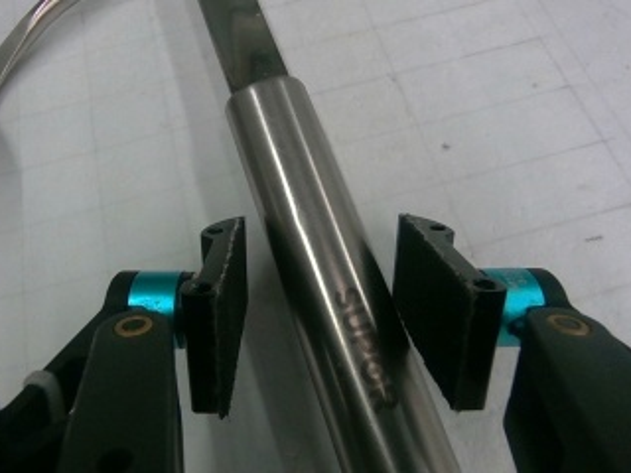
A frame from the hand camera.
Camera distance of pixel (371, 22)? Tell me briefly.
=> 142 millimeters, roughly.
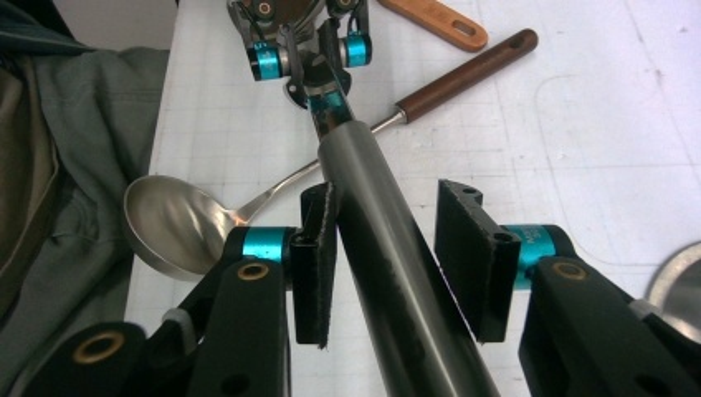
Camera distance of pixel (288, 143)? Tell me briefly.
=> 249 millimeters, roughly.
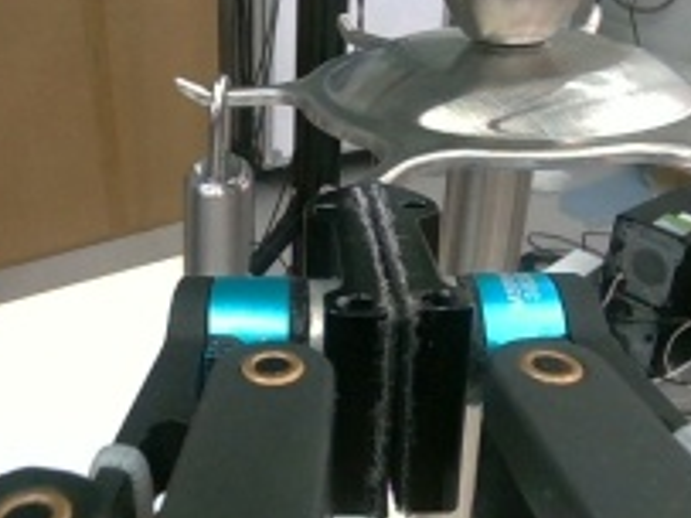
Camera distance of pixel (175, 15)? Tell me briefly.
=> 1967 millimeters, roughly.
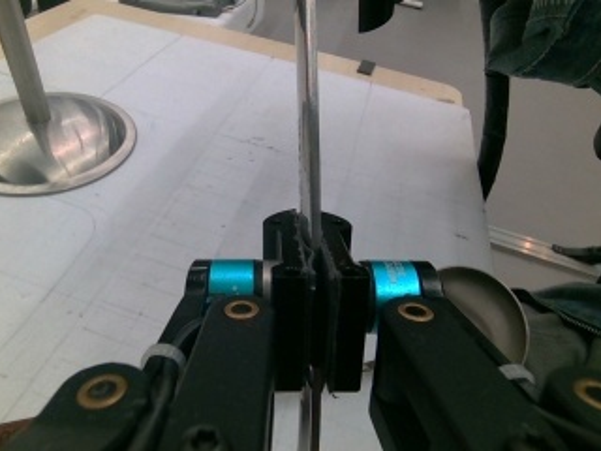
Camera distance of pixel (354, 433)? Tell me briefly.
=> 209 millimeters, roughly.
